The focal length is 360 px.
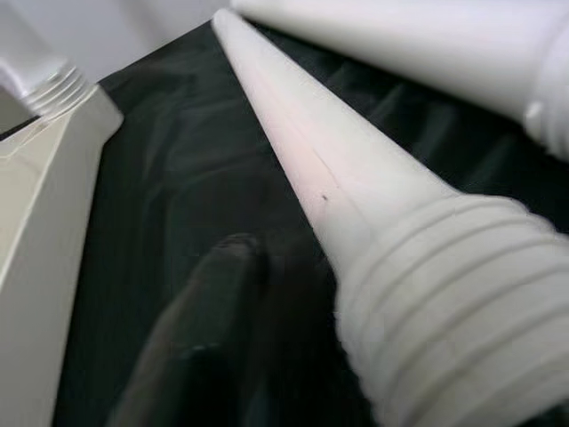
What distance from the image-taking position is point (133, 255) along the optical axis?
17.6 centimetres

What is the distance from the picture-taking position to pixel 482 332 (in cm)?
5.3

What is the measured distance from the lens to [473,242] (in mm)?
49

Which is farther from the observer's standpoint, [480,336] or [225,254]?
[225,254]

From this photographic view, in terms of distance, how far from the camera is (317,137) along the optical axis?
0.106 metres

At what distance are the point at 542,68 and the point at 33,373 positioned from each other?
0.190 metres

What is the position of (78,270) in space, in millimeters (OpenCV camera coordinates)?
(-104, 31, 181)

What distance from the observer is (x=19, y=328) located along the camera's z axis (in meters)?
0.135

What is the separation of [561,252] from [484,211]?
0.012 meters

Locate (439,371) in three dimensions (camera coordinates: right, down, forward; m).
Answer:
(0.024, 0.025, 0.054)

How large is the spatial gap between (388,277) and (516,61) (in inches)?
3.24

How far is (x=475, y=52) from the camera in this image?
10.8 cm

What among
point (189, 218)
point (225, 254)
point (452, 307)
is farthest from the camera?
point (189, 218)

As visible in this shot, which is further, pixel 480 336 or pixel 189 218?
pixel 189 218

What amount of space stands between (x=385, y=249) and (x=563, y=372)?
24 mm

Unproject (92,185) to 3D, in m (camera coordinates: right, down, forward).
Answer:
(-0.108, -0.013, 0.200)

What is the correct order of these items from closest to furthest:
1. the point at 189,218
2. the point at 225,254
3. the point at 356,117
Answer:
the point at 225,254, the point at 356,117, the point at 189,218

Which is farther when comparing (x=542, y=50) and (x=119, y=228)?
(x=119, y=228)

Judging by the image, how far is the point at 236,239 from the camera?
108 mm

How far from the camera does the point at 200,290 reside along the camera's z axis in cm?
6.5

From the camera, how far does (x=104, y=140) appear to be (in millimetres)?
250

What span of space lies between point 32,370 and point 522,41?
19.7 centimetres

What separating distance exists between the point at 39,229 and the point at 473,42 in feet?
0.596
